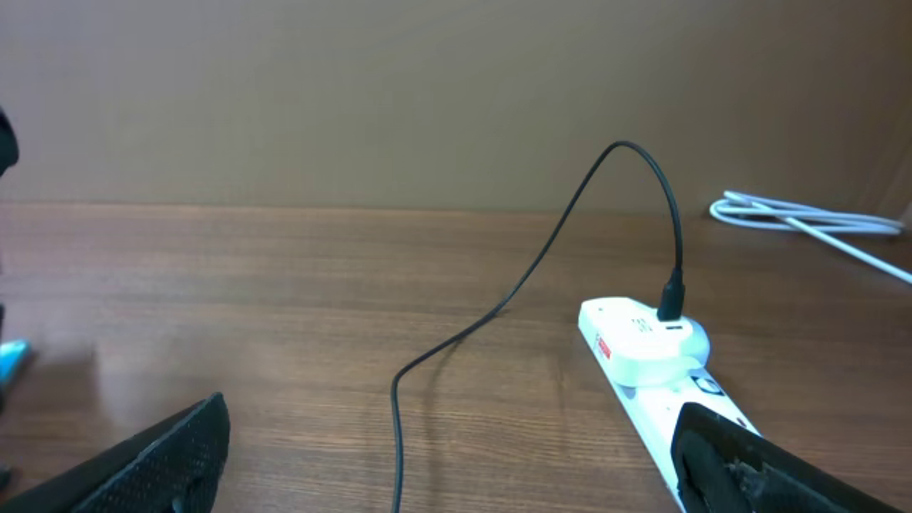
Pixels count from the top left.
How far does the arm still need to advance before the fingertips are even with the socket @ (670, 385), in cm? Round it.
16 cm
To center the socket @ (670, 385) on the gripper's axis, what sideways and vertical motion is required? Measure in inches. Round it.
Right by 5 in; down by 5 in
